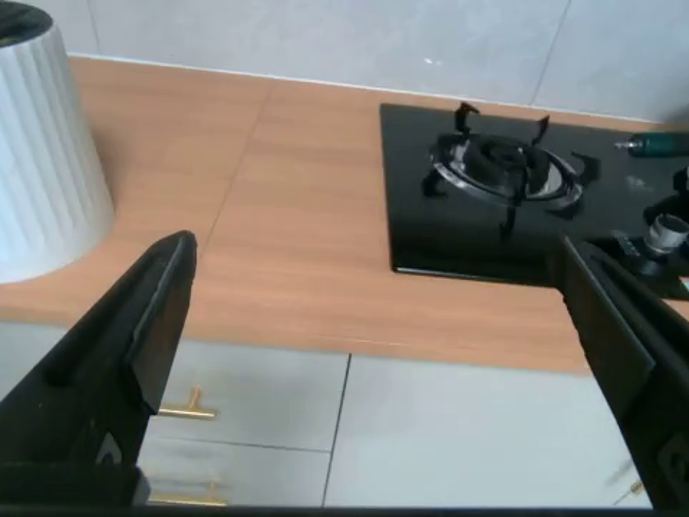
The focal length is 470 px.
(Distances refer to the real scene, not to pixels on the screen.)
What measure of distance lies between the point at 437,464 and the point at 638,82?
2.391 feet

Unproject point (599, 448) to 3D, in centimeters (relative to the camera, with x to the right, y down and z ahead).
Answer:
(29.8, 22.3, 55.0)

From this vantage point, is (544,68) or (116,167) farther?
(544,68)

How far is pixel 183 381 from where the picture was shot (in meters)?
0.475

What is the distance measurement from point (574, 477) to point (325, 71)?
0.737m

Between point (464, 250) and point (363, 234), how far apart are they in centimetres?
11.0

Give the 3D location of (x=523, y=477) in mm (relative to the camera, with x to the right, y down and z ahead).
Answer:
(237, 292, 625)

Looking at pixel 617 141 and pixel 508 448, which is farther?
pixel 617 141

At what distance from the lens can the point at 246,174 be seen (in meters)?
0.580

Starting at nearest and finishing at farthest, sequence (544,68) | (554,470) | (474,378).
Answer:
(474,378), (554,470), (544,68)

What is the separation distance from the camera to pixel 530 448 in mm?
558

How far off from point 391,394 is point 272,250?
189mm

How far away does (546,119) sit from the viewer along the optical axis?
2.385ft

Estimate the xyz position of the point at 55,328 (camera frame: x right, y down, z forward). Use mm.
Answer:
(-250, 60, 400)

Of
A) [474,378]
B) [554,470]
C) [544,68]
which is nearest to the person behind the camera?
[474,378]

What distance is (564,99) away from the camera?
845 mm

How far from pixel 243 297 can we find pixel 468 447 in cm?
33.6

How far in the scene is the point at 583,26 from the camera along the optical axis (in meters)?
0.761

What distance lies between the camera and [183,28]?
0.797 metres

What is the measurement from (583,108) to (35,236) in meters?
0.873

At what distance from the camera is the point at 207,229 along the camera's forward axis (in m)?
0.491

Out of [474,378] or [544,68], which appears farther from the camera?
[544,68]

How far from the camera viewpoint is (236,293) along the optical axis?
0.426 meters
